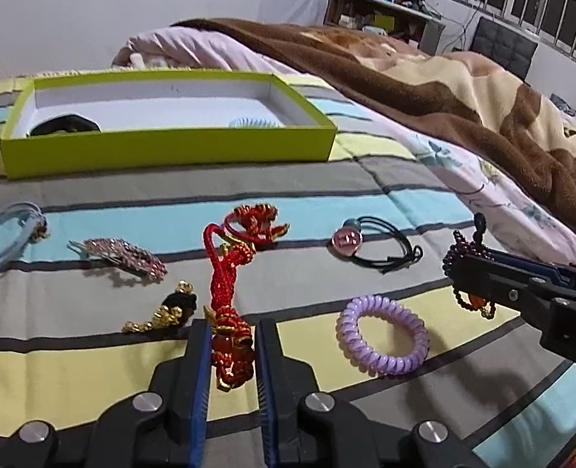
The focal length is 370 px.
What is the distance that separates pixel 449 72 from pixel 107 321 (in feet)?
2.900

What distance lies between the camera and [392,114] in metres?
0.701

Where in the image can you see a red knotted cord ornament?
[227, 301]

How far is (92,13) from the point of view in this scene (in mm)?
1052

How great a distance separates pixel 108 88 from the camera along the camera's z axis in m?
0.341

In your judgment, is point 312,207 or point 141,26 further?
point 141,26

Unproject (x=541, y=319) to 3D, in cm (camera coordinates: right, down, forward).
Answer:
(10.8, 3.5, 12.7)

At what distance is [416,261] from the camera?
0.258 m

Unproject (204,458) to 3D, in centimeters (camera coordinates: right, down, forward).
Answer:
(-3.0, 8.9, 12.5)

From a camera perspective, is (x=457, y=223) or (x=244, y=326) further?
(x=457, y=223)

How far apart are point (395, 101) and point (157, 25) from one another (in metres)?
1.134

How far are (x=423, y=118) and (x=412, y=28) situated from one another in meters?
1.901

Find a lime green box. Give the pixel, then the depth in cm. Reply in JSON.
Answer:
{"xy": [170, 144], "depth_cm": 26.2}

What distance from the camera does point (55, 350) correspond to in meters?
0.140

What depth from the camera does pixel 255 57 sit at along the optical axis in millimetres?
635

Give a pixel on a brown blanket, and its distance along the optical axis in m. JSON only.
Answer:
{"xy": [509, 120], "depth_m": 0.749}

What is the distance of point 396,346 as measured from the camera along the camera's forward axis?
19.4cm

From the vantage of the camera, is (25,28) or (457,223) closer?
(457,223)

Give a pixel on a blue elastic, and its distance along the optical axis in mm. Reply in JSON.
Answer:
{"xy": [3, 235], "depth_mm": 178}

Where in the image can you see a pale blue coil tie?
(252, 122)

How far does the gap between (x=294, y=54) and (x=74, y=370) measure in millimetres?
727

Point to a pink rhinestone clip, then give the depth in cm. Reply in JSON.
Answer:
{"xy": [124, 256], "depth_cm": 18.6}

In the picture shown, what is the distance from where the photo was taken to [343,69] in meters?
0.728
